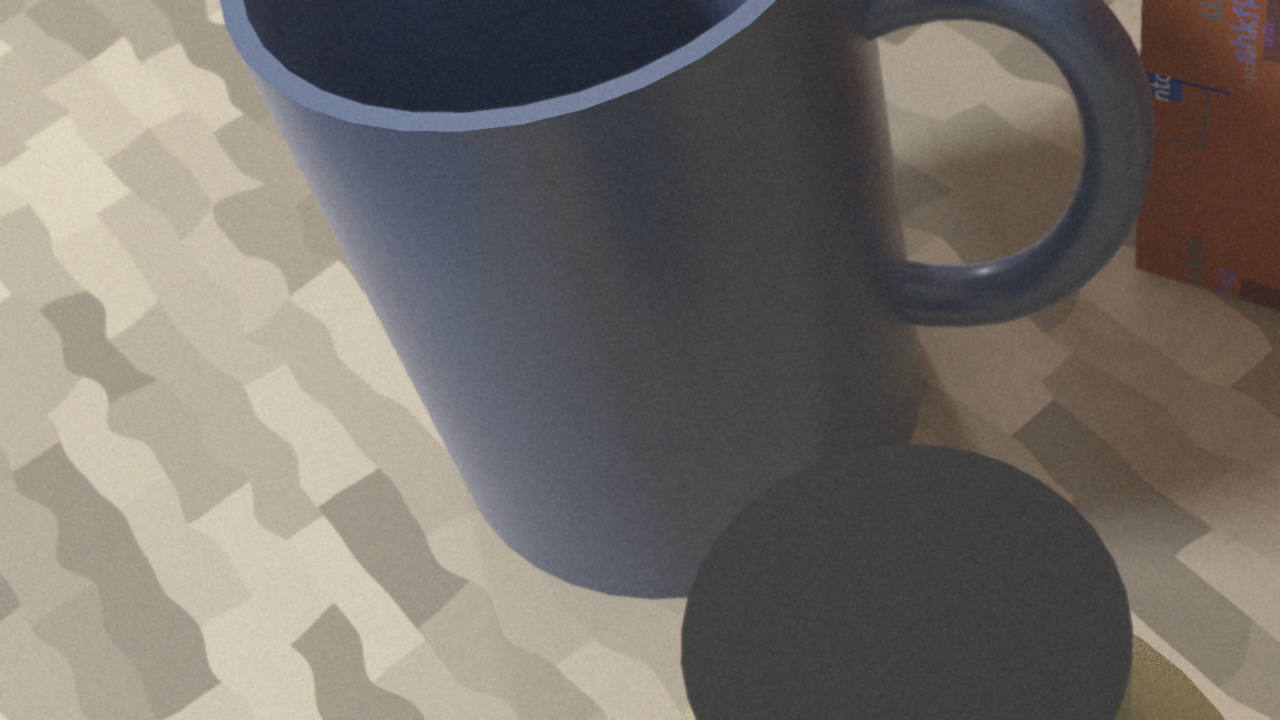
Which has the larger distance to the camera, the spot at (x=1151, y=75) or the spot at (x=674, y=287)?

spot at (x=1151, y=75)

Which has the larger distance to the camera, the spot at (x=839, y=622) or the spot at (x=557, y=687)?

spot at (x=557, y=687)

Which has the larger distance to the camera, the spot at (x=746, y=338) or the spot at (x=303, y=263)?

spot at (x=303, y=263)

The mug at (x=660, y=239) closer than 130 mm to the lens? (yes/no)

No.

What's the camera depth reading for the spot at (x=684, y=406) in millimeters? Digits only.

234

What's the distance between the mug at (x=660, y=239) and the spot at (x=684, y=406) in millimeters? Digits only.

33

